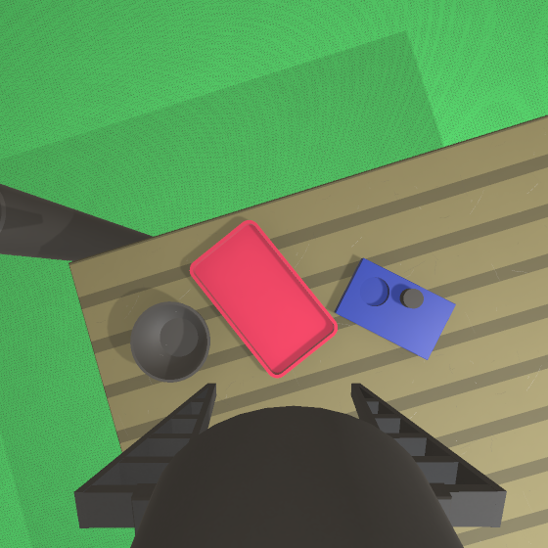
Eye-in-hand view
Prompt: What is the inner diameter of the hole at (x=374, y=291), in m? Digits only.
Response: 0.034

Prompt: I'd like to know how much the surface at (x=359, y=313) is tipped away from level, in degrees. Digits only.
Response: 0

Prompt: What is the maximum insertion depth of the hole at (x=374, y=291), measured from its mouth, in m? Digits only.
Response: 0.007

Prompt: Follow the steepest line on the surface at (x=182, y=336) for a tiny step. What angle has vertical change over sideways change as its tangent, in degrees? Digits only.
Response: 0

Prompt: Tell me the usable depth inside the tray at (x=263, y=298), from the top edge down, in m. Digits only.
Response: 0.010

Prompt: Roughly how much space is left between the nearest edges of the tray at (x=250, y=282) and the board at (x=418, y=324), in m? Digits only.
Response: 0.006

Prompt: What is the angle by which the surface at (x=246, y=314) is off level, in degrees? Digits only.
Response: 0

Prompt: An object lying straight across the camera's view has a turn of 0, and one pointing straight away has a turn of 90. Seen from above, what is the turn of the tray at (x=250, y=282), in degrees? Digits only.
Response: 51

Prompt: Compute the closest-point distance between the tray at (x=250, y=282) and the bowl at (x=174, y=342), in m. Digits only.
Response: 0.020

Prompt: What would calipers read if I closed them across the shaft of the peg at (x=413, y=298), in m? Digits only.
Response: 0.022

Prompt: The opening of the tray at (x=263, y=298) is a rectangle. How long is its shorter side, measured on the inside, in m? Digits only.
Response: 0.090

